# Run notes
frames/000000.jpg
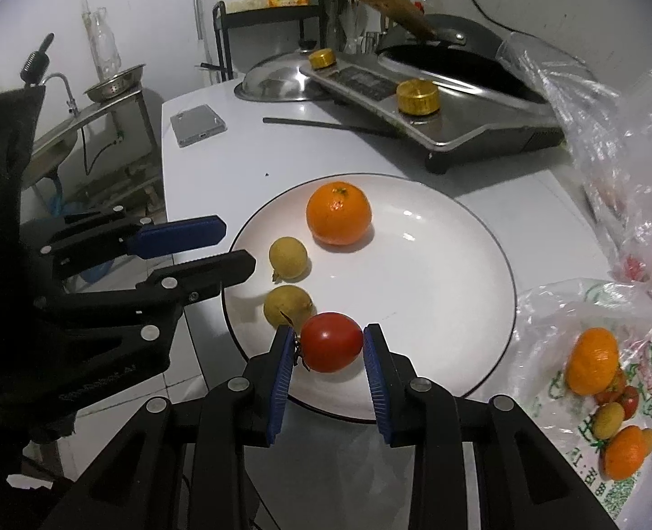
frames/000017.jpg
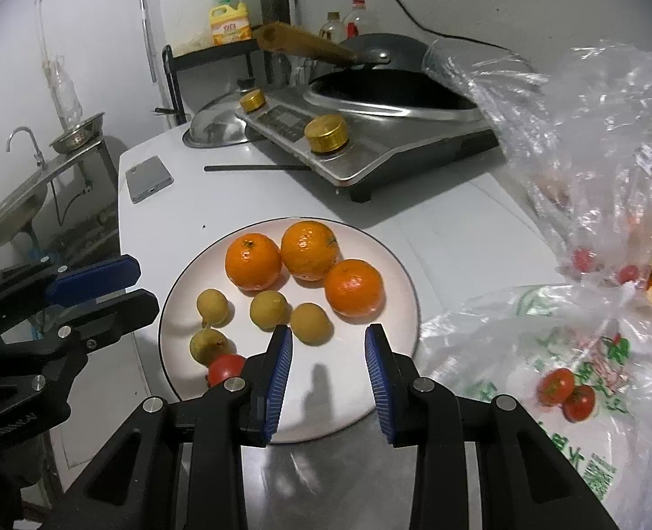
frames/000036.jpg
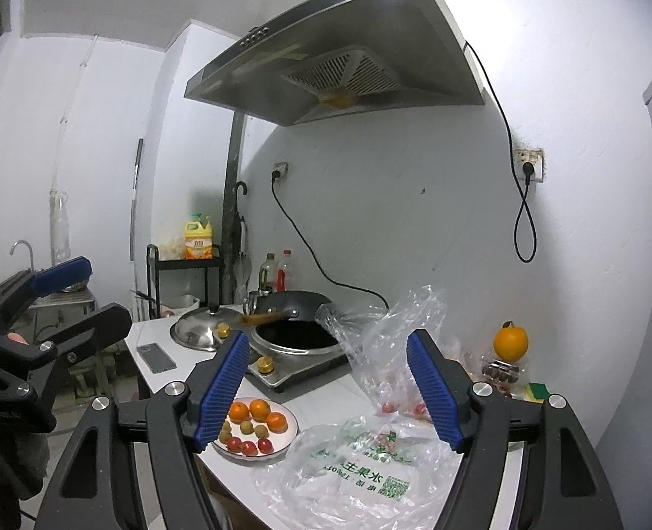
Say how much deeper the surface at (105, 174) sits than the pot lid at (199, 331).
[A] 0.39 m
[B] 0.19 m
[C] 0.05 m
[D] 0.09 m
A
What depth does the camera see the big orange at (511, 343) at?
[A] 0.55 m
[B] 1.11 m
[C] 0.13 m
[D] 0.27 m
A
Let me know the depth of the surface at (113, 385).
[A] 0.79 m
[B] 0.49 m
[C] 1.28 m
C
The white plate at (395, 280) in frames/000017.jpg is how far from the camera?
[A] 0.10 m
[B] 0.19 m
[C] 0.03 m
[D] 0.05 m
B
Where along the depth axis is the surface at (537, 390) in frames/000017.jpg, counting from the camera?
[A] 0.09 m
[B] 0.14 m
B
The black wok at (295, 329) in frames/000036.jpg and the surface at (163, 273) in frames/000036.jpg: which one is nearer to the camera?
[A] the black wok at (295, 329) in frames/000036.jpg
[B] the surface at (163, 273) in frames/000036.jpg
A
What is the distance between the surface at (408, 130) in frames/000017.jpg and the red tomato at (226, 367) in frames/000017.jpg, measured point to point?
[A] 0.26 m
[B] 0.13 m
A
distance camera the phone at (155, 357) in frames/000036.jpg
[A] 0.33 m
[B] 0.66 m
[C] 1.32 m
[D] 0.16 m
B
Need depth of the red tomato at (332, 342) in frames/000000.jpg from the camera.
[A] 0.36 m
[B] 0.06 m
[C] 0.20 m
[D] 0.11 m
D
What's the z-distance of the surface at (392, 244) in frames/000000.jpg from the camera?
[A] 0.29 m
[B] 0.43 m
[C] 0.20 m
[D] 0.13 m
C
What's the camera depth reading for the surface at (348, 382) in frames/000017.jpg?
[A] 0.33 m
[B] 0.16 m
B
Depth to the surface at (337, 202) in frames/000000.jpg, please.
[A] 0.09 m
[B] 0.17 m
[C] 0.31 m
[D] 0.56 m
B
